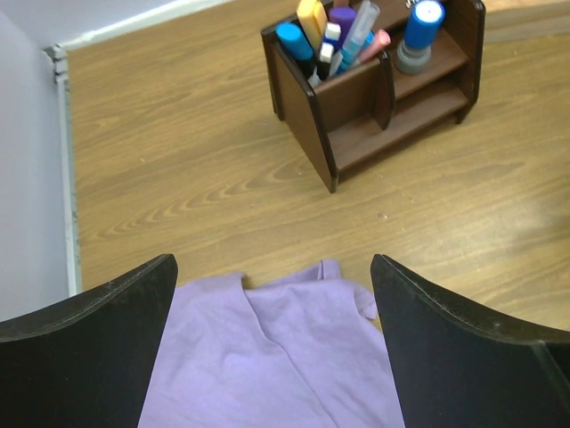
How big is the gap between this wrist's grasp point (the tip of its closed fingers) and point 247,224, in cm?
26.7

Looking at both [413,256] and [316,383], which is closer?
[316,383]

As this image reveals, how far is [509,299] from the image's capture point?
0.354m

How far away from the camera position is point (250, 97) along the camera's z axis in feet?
1.543

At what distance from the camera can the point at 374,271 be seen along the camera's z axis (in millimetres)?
149

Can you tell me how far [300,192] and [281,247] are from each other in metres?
0.071

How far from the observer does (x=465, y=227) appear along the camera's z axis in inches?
15.06

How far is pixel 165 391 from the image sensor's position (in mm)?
351

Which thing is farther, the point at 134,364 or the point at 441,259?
the point at 441,259

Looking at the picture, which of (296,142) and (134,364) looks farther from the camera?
(296,142)

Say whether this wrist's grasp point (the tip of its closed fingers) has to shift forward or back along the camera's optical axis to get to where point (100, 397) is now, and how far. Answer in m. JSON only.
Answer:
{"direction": "back", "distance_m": 0.058}

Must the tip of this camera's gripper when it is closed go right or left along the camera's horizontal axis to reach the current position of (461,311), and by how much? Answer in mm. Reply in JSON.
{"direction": "right", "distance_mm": 49}

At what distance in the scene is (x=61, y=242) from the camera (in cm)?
45.6

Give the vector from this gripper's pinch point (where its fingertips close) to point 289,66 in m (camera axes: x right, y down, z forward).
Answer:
(0.009, -0.157, 0.167)

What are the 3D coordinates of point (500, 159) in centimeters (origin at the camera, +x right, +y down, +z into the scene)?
(24.9, -6.9, 40.4)

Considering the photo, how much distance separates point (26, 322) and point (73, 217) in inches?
17.11

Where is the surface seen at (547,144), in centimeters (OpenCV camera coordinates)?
(30.4, -8.7, 40.3)

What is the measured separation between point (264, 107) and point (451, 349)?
1.406 feet

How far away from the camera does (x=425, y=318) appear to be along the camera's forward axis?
93 millimetres

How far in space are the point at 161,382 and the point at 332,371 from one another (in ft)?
0.572

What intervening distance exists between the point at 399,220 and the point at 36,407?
0.371 metres

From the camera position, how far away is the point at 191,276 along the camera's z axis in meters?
0.399

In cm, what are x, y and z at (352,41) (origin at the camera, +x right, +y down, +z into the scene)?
(5.5, -15.0, 29.4)

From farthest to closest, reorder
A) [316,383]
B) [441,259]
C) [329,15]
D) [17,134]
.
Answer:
[17,134] → [441,259] → [316,383] → [329,15]

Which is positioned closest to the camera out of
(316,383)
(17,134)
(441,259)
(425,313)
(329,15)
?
(425,313)

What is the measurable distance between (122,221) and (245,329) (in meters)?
0.212

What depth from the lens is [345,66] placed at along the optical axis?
317mm
